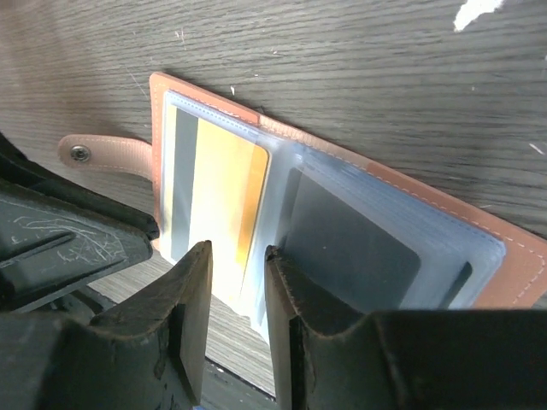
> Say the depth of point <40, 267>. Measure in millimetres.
160 mm
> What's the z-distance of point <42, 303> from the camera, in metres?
0.161 m
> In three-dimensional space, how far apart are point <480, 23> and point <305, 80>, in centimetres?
5.1 cm
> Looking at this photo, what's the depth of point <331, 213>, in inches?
5.1 in
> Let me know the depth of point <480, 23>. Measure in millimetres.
93 mm
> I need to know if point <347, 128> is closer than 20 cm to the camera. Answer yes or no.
Yes
